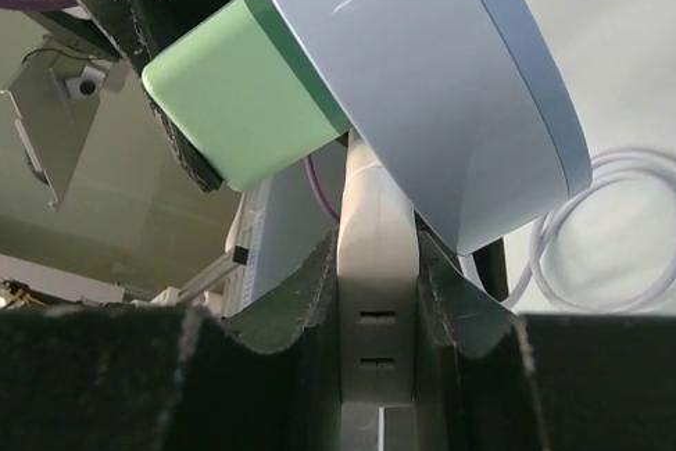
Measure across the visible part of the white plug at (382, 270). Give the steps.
Physical size ~ 1.7 cm
Opposite edges: (338, 270), (418, 270)
Size in pixels = 418 - 338 = 80 px
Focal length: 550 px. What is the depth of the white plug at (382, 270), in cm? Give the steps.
Distance = focal length * physical size / size in pixels = 550 * 1.7 / 80 = 11.7 cm
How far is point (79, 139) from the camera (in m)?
0.847
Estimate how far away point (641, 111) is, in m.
0.381
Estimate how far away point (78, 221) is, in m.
1.558
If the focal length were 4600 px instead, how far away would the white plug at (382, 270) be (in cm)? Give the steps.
Distance = focal length * physical size / size in pixels = 4600 * 1.7 / 80 = 97.8 cm
